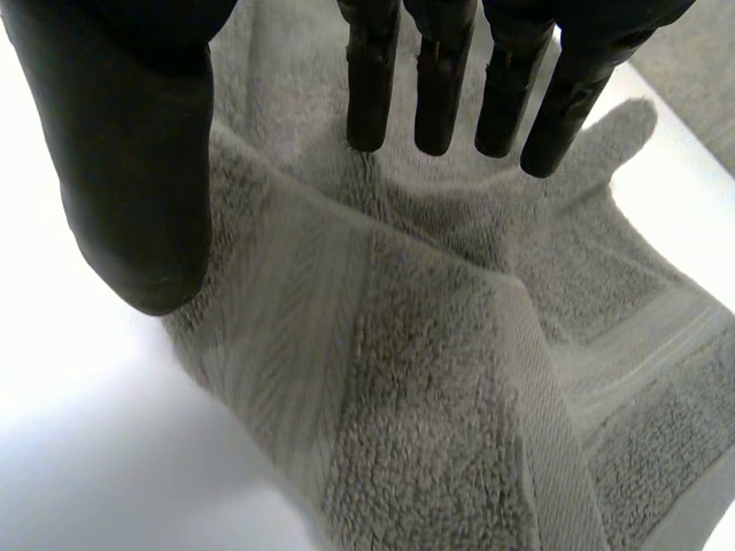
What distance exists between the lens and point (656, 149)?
21.09 inches

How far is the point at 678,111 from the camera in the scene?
0.608m
